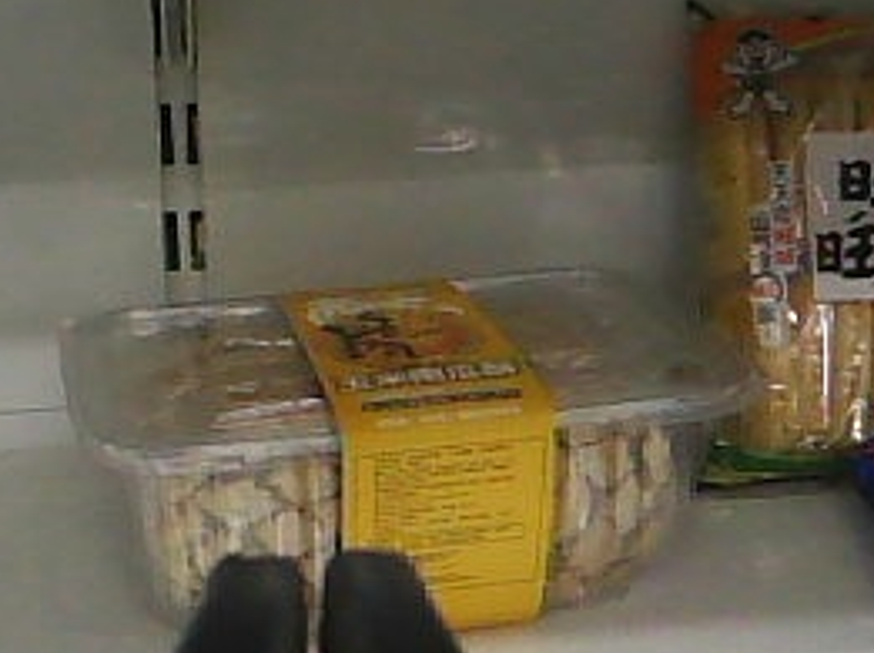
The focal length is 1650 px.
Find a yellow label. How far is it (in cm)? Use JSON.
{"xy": [437, 400], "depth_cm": 55.5}
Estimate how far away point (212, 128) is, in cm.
72.9
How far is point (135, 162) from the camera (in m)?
0.732
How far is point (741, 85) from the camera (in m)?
0.702
